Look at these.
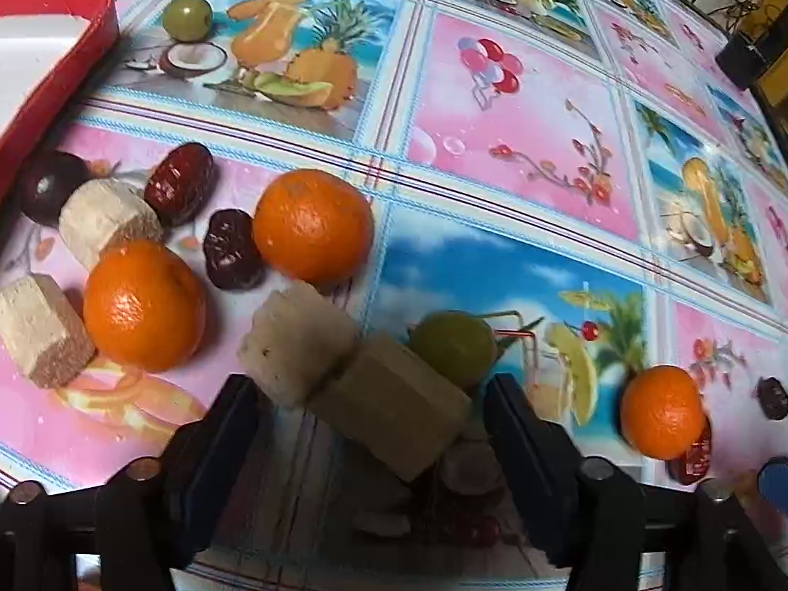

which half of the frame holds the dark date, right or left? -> left
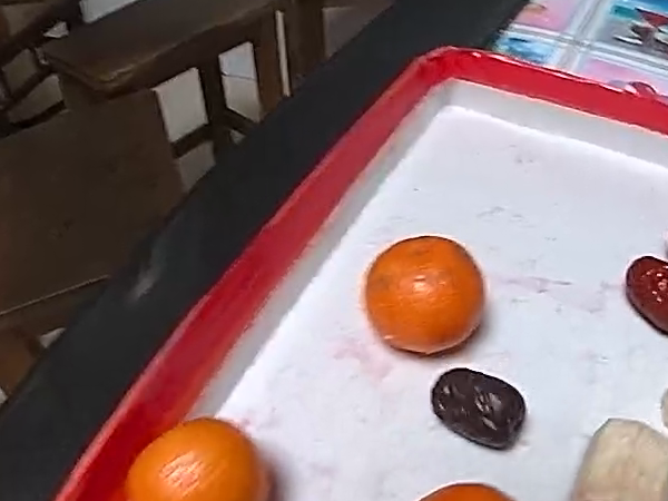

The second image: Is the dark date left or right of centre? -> right
